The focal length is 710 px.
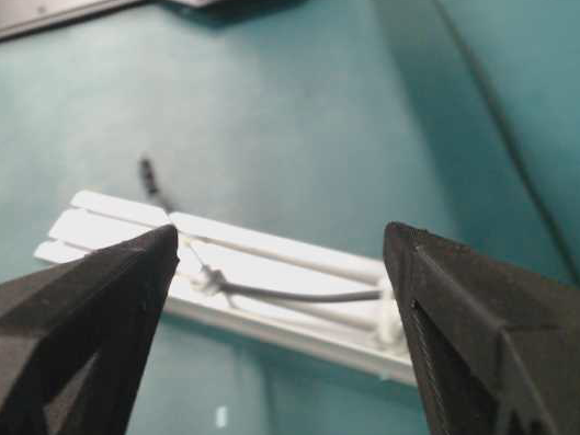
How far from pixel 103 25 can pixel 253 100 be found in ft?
0.691

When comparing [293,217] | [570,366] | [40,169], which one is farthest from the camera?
[40,169]

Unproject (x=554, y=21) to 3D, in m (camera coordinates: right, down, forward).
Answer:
(0.213, -0.159, 0.582)

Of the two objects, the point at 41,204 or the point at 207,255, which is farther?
the point at 41,204

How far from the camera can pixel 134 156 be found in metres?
0.578

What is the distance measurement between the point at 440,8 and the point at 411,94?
0.358 ft

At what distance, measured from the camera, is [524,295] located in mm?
99

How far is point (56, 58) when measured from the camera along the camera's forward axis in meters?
0.683

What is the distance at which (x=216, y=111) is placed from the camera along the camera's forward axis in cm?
59.2

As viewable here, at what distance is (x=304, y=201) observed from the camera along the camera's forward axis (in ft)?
1.676

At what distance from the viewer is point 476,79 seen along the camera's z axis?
1.831 feet

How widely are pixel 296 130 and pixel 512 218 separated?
0.589ft

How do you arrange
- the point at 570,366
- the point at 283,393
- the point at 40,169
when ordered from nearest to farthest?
the point at 570,366 < the point at 283,393 < the point at 40,169

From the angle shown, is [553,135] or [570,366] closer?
[570,366]

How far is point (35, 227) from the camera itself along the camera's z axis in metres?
0.551

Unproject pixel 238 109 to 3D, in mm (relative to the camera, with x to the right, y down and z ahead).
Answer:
(-42, -89, 588)

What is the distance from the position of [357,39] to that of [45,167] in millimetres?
284

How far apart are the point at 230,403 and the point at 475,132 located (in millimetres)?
261

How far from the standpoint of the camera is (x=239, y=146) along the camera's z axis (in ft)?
1.836

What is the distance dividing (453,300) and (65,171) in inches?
20.64

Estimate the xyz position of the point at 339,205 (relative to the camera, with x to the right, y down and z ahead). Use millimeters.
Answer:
(35, -8, 502)

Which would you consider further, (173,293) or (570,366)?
(173,293)

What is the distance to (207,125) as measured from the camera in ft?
1.913
